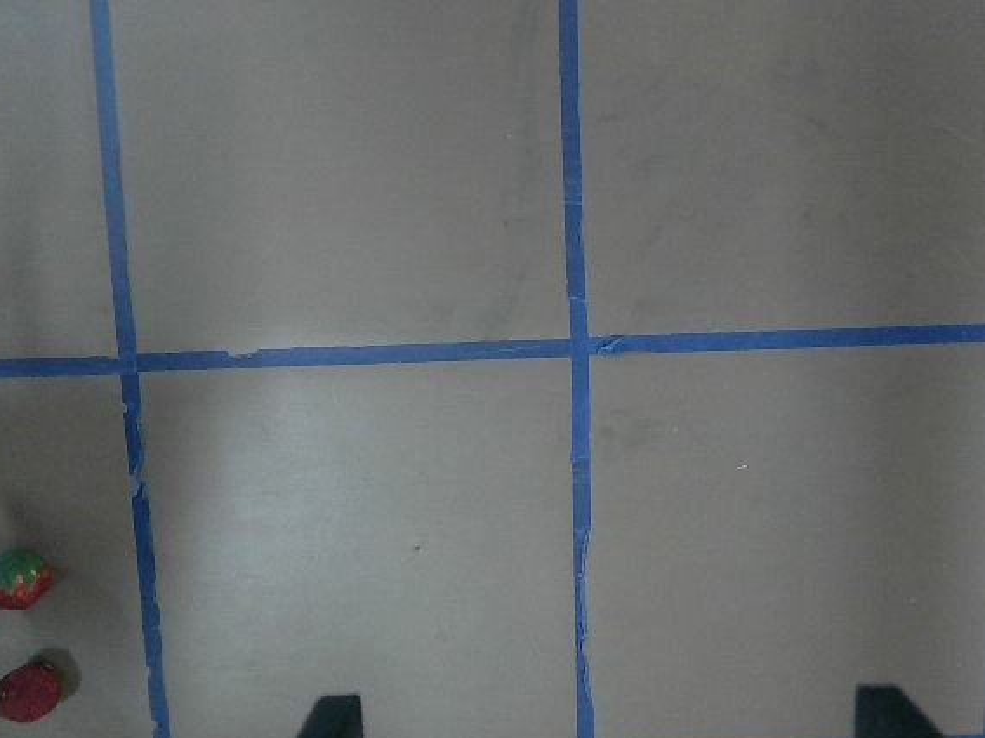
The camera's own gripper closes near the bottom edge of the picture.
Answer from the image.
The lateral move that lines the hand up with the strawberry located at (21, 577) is twenty-nine centimetres to the left.
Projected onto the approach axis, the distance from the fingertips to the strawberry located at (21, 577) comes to twenty-six centimetres.
